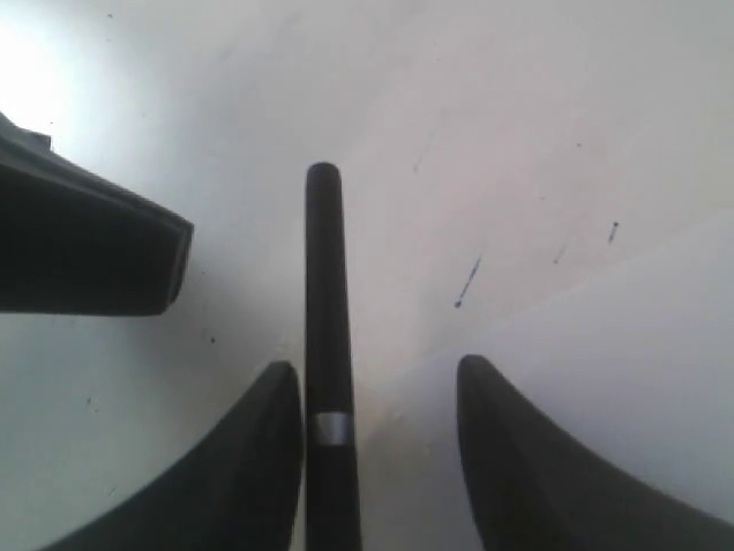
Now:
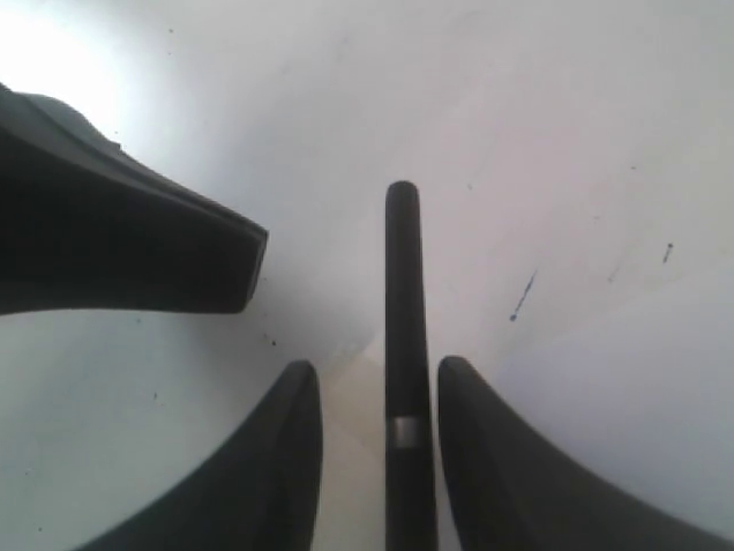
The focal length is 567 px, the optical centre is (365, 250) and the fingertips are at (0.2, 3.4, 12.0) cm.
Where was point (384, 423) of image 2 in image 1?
[305, 420]
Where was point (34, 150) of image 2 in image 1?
out of view
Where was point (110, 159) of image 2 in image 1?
[12, 146]
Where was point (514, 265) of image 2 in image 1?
[458, 249]
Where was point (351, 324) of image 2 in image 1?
[292, 317]
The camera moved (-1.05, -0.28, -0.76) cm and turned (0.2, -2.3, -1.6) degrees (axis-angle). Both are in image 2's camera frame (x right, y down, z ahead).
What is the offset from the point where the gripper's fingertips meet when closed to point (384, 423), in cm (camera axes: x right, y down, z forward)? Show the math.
Match in image 1: (305, 420)
Lens distortion: small
Without the rotation = (305, 420) rotated by (-0.2, 2.3, 1.6) degrees = (323, 420)
Disparity in x = 323 - 384 = -61 px
Pixels from centre = 323 - 365 = -42 px
Depth = (focal length * move right - pixels from centre * move ahead) / disparity = (567 * (-1.05) - (-42) * (-0.76)) / (-61) = (-595.35 - 31.92) / (-61) = -627.27 / (-61) = 10.3 cm
Right of the camera = (x - centre x) * depth / focal length = (384 - 365) * 10.3 / 567 = 0.3 cm
Down from the camera = (y - centre y) * depth / focal length = (423 - 250) * 10.3 / 567 = 3.1 cm
Offset = (right, down, depth) - fingertips = (0.3, 3.1, 10.3) - (0.2, 3.4, 12.0) = (0.1, -0.3, -1.7) cm
Would the fingertips close on that exact spot? yes
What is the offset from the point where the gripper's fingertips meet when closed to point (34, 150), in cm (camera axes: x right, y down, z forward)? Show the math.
Match in image 1: out of view, so can't triangulate
Depth ≈ 11.0 cm
Right of the camera = (x - centre x) * depth / focal length = (34 - 365) * 11.0 / 567 = -6.4 cm
Down from the camera = (y - centre y) * depth / focal length = (150 - 250) * 11.0 / 567 = -1.9 cm
Offset = (right, down, depth) - fingertips = (-6.4, -1.9, 11.0) - (0.2, 3.4, 12.0) = (-6.6, -5.3, -1.0) cm
Would the fingertips close on that exact spot? no
